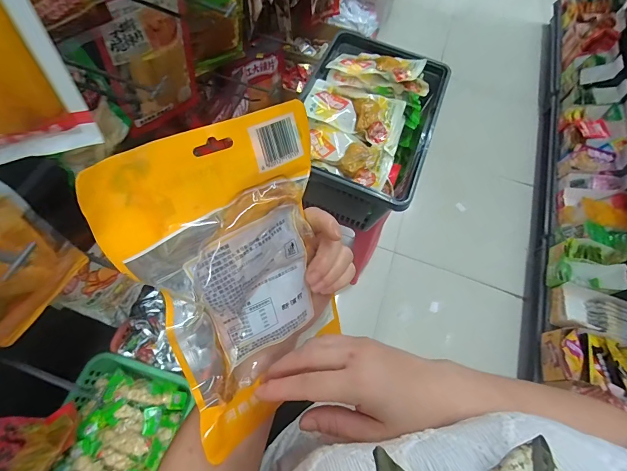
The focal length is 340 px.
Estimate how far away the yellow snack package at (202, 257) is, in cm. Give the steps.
Edges: (81, 170), (225, 458)
Actual size ≈ 23.4 cm
Size in the image = √((225 − 81)² + (458 − 170)²) = 322 px
Distance = focal length × actual size / size in the image = 340 × 23.4 / 322 = 24.7 cm
